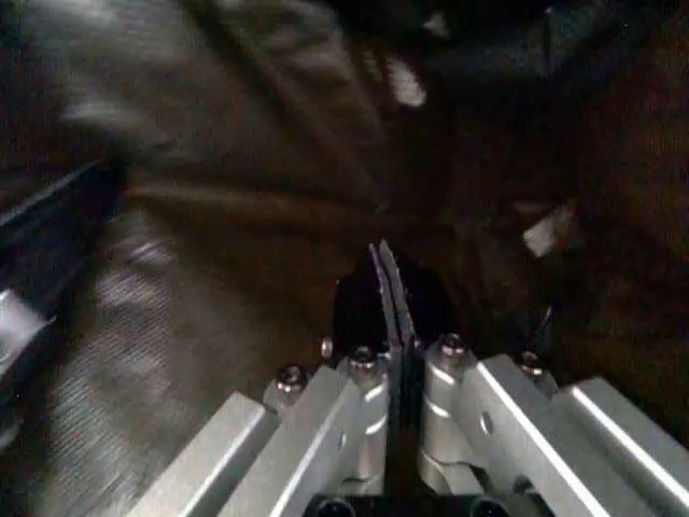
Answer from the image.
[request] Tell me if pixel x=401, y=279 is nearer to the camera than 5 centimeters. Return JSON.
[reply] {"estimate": false}
